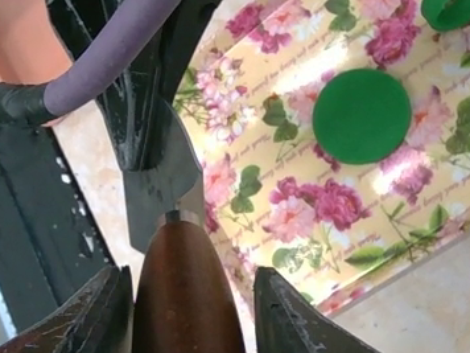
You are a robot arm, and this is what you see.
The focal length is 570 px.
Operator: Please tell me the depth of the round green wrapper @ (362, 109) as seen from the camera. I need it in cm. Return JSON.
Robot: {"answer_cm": 37.3}
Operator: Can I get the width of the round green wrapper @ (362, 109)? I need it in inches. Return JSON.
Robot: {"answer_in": 2.5}
